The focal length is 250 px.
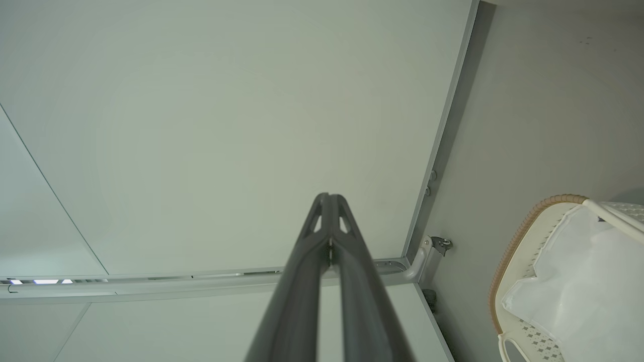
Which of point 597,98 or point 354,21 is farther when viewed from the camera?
point 354,21

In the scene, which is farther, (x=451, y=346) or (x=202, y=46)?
(x=451, y=346)

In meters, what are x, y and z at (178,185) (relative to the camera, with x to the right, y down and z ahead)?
(-0.427, 0.016, 0.739)

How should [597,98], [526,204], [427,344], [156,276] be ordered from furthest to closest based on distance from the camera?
[156,276]
[427,344]
[526,204]
[597,98]

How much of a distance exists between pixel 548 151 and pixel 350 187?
49.8 centimetres

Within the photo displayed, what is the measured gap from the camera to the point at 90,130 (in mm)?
625

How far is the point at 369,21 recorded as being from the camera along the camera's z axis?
1.877 ft

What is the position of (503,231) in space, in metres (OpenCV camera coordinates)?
(0.448, 0.125, 0.599)

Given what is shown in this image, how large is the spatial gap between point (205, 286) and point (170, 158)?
0.46 meters

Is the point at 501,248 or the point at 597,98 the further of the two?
the point at 501,248

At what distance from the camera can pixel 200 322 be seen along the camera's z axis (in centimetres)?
74.7

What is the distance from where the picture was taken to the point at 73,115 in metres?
0.60

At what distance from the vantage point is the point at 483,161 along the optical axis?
66.1 centimetres

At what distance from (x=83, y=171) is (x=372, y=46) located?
33.69 inches

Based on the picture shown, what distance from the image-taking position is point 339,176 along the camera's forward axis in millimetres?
791

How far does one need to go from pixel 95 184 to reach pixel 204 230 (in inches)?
13.14

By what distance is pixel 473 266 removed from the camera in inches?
27.84

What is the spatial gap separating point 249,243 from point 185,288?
0.850 ft

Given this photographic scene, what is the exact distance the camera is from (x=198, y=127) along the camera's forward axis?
0.66 meters

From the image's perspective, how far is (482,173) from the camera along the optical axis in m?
0.67

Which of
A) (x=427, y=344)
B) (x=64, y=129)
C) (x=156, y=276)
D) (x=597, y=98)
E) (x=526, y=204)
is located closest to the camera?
(x=597, y=98)

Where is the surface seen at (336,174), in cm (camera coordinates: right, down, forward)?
(4.9, -1.9, 78.6)

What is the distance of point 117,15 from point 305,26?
1.337 ft
